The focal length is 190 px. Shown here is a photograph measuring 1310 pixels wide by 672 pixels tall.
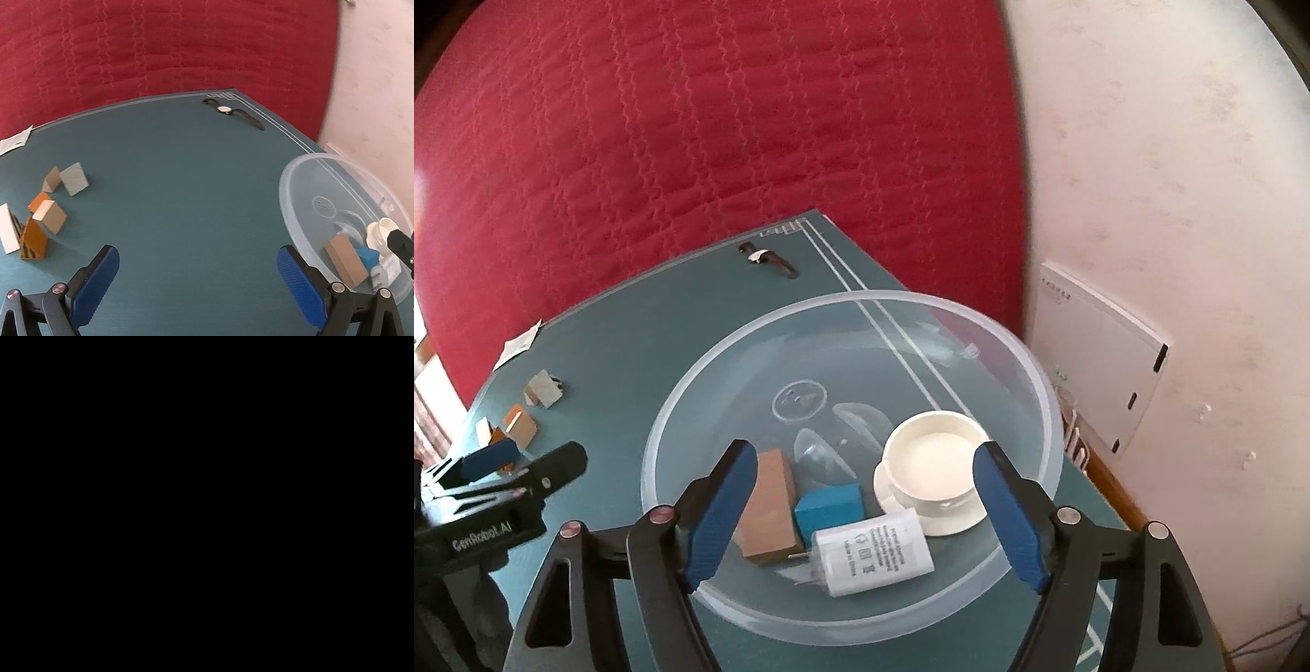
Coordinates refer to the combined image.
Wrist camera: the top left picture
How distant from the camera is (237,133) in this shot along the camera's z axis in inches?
13.72

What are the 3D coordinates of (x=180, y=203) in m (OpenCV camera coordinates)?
(-0.029, 0.039, 0.210)

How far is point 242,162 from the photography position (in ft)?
0.91

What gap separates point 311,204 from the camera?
21.4 centimetres

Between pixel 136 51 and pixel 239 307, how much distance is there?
1.890ft

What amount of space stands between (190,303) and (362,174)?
0.30m

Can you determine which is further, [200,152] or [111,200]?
[200,152]

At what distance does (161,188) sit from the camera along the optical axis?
0.753 feet

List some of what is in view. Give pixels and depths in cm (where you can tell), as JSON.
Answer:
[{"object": "paper card", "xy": [13, 142]}, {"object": "pale grey slab", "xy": [75, 179], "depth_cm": 20.3}, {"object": "wristwatch", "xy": [232, 111], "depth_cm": 40.7}]

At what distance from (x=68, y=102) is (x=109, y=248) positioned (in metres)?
0.54

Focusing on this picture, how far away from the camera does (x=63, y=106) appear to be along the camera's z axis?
16.85 inches

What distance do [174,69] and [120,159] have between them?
357 mm

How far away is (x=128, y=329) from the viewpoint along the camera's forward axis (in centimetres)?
10.2

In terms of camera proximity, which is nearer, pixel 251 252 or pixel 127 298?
pixel 127 298

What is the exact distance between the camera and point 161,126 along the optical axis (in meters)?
0.36

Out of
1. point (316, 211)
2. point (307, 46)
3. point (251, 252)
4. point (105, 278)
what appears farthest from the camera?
point (307, 46)

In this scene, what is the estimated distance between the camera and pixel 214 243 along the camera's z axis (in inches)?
6.81

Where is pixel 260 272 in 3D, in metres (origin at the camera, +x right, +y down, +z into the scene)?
(0.048, 0.092, 0.149)
